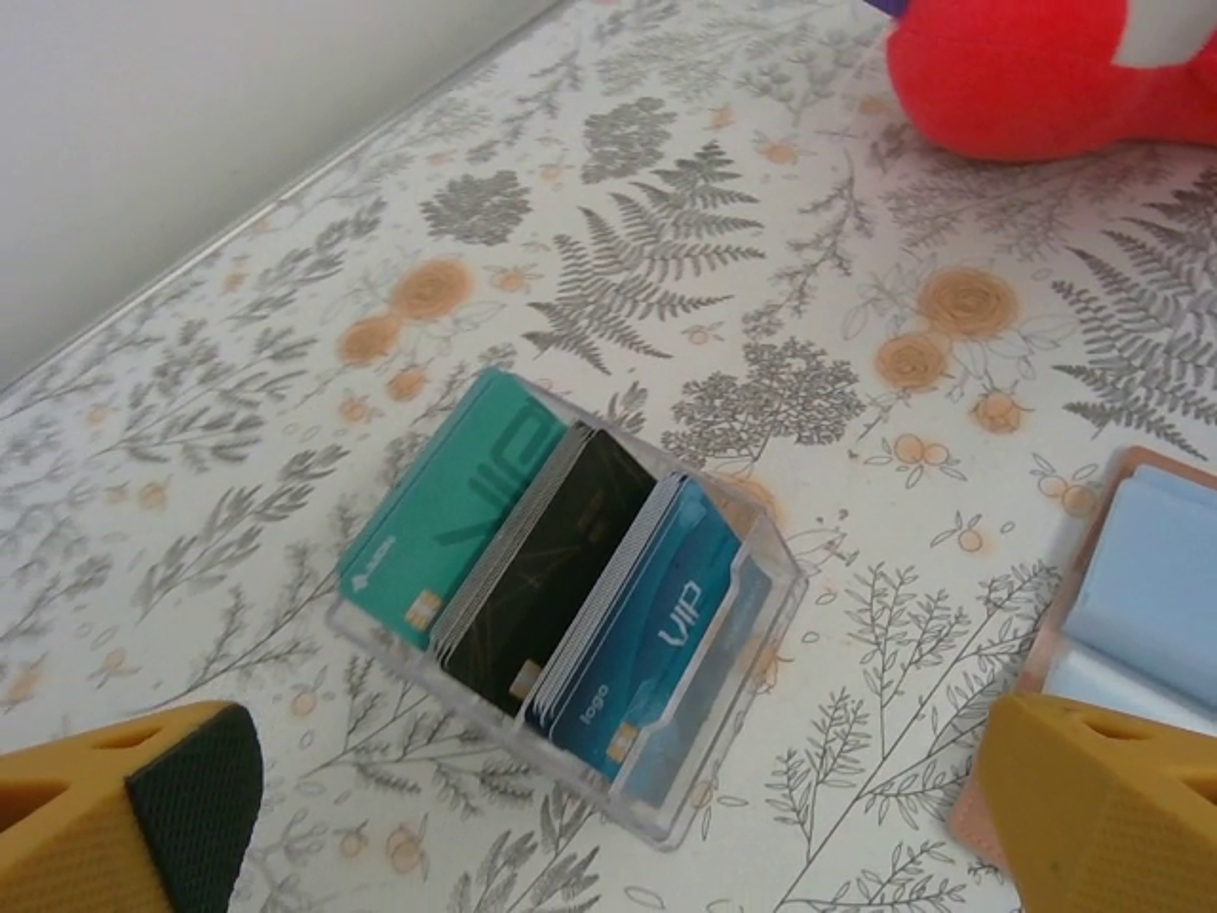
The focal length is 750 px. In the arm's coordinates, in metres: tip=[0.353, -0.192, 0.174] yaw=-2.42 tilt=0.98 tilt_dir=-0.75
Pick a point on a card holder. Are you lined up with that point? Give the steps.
Card holder: pixel (674, 752)
Where the gripper would land if lowered vertically: (700, 832)
Offset right in the picture ~ -0.007 m
Offset up in the picture ~ 0.024 m
Picture right, in the arm's axes = (cos(yaw), sin(yaw)) = (cos(-2.42), sin(-2.42)) = (-0.751, -0.661)
Picture up, in the arm's axes = (-sin(yaw), cos(yaw)) = (0.661, -0.751)
Move = offset right * picture right + offset up * picture up = -0.007 * (-0.751, -0.661) + 0.024 * (0.661, -0.751) = (0.021, -0.013) m
Target = tip + move = (0.353, -0.192) + (0.021, -0.013) = (0.374, -0.205) m
Distance to move = sqrt(0.021**2 + (-0.013)**2) = 0.025 m
Lined up (within 0.02 m)? 0.025 >= 0.02, so no
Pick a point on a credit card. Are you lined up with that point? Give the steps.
Credit card: pixel (421, 543)
Where the gripper would land if lowered vertically: (700, 832)
Offset right in the picture ~ -0.077 m
Offset up in the picture ~ 0.079 m
Picture right, in the arm's axes = (cos(yaw), sin(yaw)) = (cos(-2.42), sin(-2.42)) = (-0.751, -0.661)
Picture up, in the arm's axes = (-sin(yaw), cos(yaw)) = (0.661, -0.751)
Move = offset right * picture right + offset up * picture up = -0.077 * (-0.751, -0.661) + 0.079 * (0.661, -0.751) = (0.110, -0.008) m
Target = tip + move = (0.353, -0.192) + (0.110, -0.008) = (0.463, -0.200) m
Distance to move = sqrt(0.110**2 + (-0.008)**2) = 0.110 m
Lined up (within 0.02 m)? 0.110 >= 0.02, so no
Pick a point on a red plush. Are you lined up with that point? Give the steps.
Red plush: pixel (1003, 80)
Where the gripper would land if lowered vertically: (700, 832)
Offset right in the picture ~ 0.144 m
Offset up in the picture ~ 0.262 m
Picture right, in the arm's axes = (cos(yaw), sin(yaw)) = (cos(-2.42), sin(-2.42)) = (-0.751, -0.661)
Picture up, in the arm's axes = (-sin(yaw), cos(yaw)) = (0.661, -0.751)
Move = offset right * picture right + offset up * picture up = 0.144 * (-0.751, -0.661) + 0.262 * (0.661, -0.751) = (0.065, -0.292) m
Target = tip + move = (0.353, -0.192) + (0.065, -0.292) = (0.418, -0.484) m
Distance to move = sqrt(0.065**2 + (-0.292)**2) = 0.299 m
Lined up (within 0.02 m)? 0.299 >= 0.02, so no
